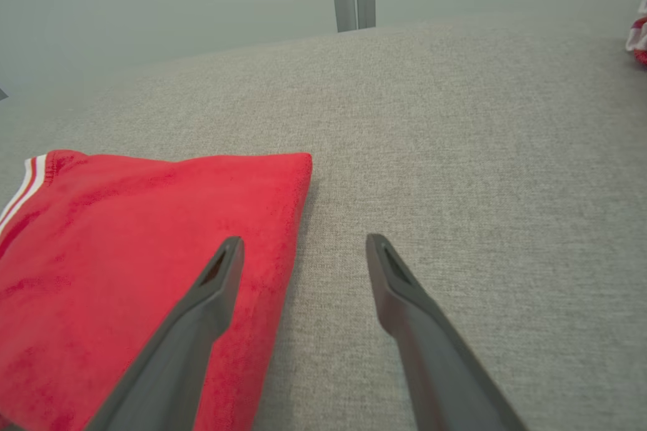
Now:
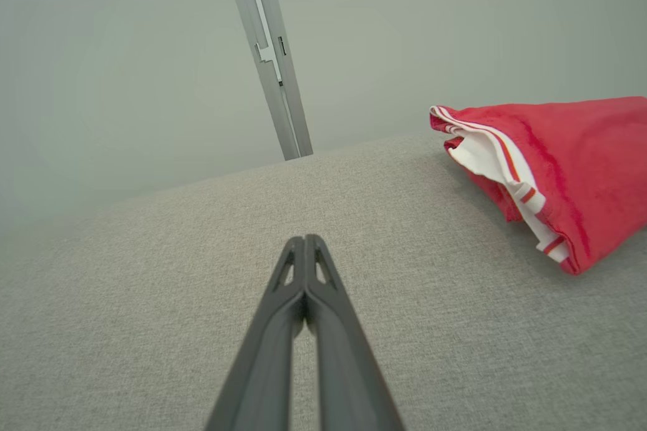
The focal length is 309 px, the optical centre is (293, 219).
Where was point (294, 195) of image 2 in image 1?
[364, 79]
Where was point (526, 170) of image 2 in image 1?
out of view
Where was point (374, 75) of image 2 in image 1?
out of view
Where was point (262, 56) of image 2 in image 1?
out of view
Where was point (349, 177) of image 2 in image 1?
[447, 61]
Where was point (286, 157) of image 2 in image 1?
[340, 31]
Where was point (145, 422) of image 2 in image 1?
hidden
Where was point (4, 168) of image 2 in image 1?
[9, 17]
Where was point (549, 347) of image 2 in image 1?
out of view
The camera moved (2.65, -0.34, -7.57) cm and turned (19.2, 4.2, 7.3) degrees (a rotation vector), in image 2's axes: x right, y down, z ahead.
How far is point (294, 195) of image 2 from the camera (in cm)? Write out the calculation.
Same point in image 1: (364, 79)
Lens distortion: small
With the camera's turn undone = (364, 79) rotated by (-19.2, -4.2, -7.3) degrees = (325, 186)
Shift in x = 325 − 294 = 31 px
Pixels from centre = 325 − 293 = 32 px
Depth = (focal length × move right − pixels from centre × move ahead) ÷ shift = (309 × 2.65 − 32 × (-7.57)) ÷ 31 = (818.85 − (-242.24)) ÷ 31 = 1061.09 ÷ 31 = 34.2 cm
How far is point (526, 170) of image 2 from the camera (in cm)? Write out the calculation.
Same point in image 1: out of view, so can't triangulate
Depth ≈ 20.1 cm
